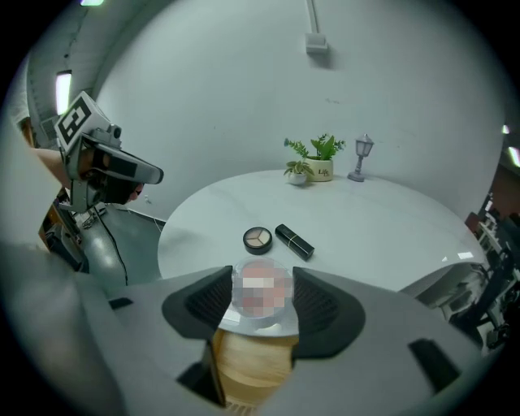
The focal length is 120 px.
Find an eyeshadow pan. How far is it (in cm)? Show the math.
Pixel: (257, 237)
Edges: (243, 240), (271, 240)
Size in the image = 271 − 243 = 28 px
Physical size ≈ 4.7 cm
Depth = focal length × physical size ÷ size in the image = 120 × 4.7 ÷ 28 = 20.1 cm
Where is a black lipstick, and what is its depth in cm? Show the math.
Pixel: (294, 240)
Edges: (276, 227), (311, 256)
Size in the image = √((311 − 276)² + (256 − 227)²) = 45 px
Physical size ≈ 7.5 cm
Depth = focal length × physical size ÷ size in the image = 120 × 7.5 ÷ 45 = 20.0 cm
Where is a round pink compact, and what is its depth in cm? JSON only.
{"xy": [262, 286], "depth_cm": 9.5}
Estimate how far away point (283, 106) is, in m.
0.461
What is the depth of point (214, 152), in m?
0.672
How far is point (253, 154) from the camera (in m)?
0.621
